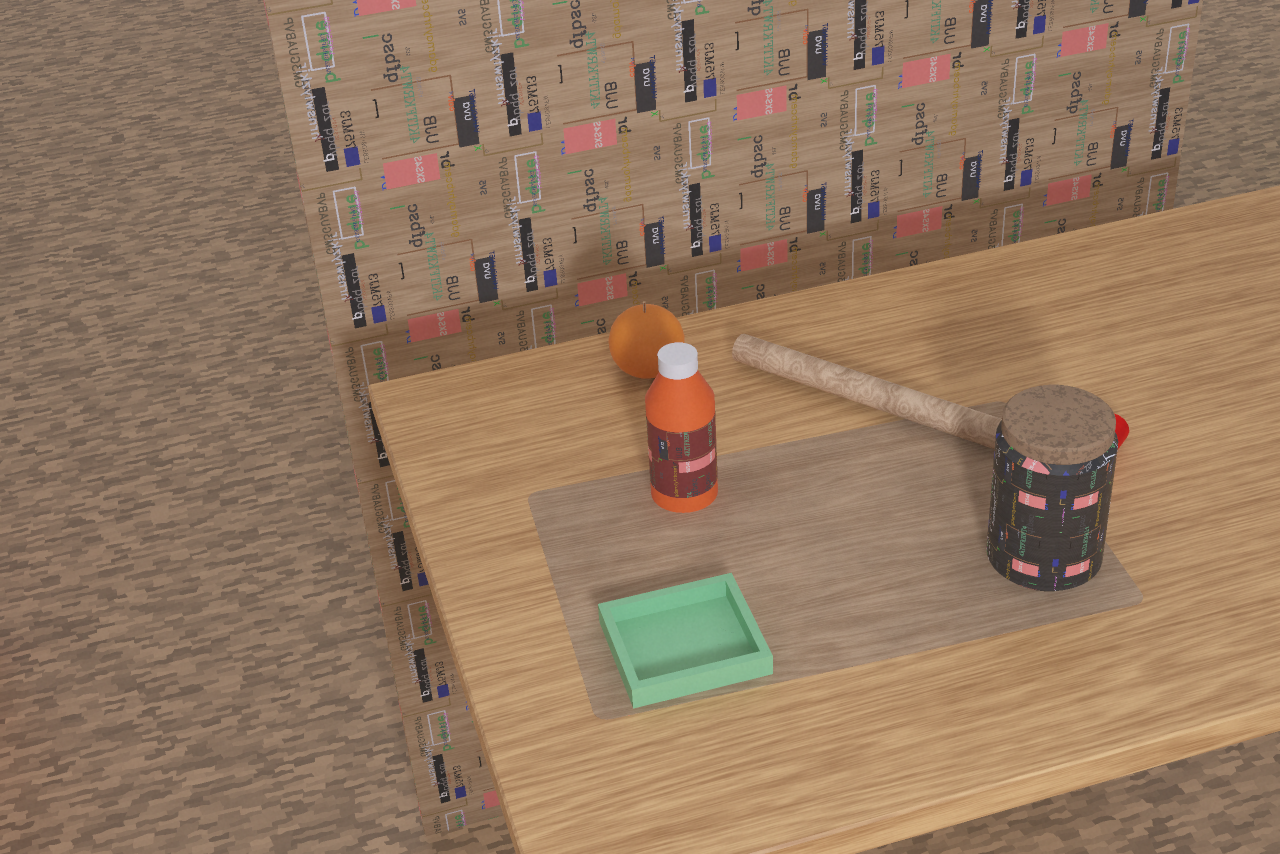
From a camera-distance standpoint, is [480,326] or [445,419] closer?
[445,419]

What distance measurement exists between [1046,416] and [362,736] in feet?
4.660

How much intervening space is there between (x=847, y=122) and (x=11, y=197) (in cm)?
238.4

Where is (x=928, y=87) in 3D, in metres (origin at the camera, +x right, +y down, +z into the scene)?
(0.301, -0.355, 1.874)

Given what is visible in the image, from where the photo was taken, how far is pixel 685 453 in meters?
1.374

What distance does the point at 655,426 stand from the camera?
136.9 cm

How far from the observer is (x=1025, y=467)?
49.26 inches

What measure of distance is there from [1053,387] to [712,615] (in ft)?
0.972

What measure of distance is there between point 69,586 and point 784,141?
1.438 m

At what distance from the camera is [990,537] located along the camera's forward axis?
132.6 centimetres

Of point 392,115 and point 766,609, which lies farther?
point 392,115

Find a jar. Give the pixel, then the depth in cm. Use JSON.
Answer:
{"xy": [1051, 487], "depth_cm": 125.0}

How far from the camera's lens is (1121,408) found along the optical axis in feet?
4.877

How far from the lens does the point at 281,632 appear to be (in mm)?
2617

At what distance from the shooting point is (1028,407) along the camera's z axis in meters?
1.273

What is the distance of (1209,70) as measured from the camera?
12.678ft

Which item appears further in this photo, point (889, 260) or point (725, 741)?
point (889, 260)

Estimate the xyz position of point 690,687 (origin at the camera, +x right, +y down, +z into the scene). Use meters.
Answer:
(0.035, 0.181, 1.249)
